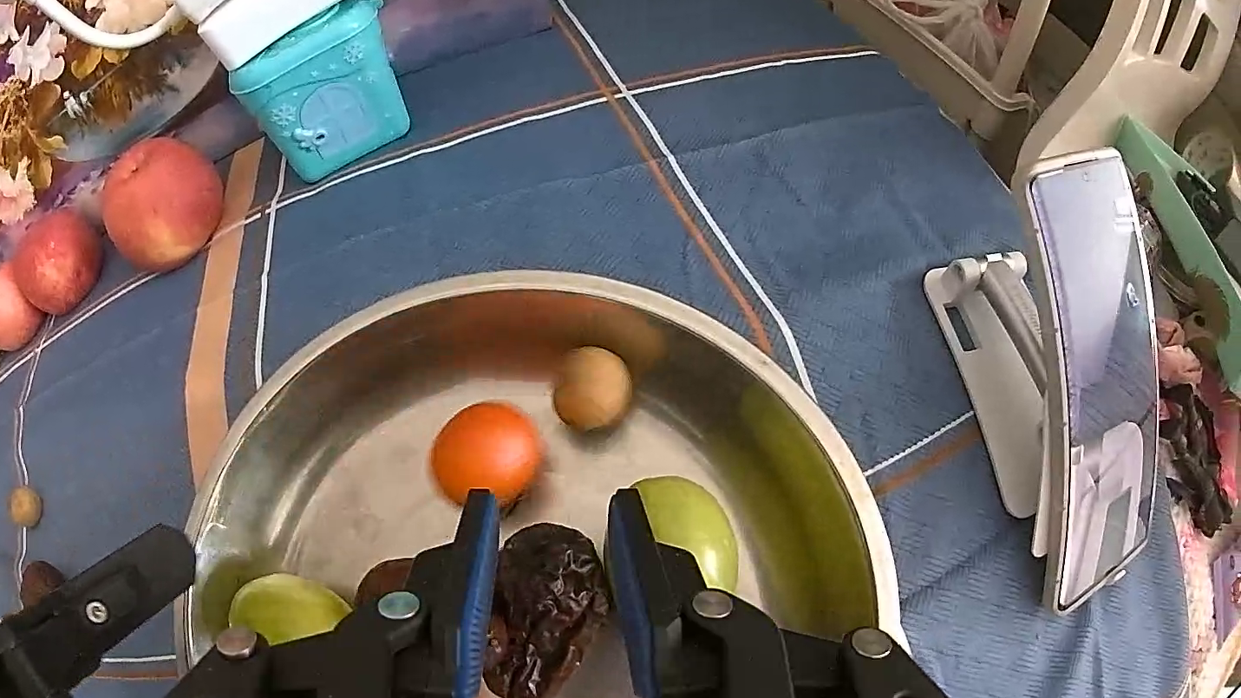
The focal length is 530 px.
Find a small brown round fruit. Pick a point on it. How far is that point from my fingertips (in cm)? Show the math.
Where the fingertips would meet: pixel (553, 515), depth ~ 12.9 cm
Small brown round fruit: pixel (593, 387), depth ~ 16.5 cm
Forward = object depth - fingertip depth = 16.5 - 12.9 = 3.6 cm
Right of the fingertips ~ 1.3 cm
Down from the fingertips ~ -3.1 cm
Total distance = sqrt(forward**2 + right**2 + down**2) = sqrt(3.6**2 + 1.3**2 + (-3.1)**2) = 4.9 cm
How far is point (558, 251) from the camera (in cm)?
21.3
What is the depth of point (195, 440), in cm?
19.8
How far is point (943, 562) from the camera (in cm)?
14.0
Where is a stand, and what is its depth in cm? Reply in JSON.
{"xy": [990, 380], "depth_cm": 16.0}
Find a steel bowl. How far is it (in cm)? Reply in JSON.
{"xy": [848, 469], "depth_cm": 13.2}
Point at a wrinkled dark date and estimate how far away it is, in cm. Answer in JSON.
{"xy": [546, 613], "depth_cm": 13.2}
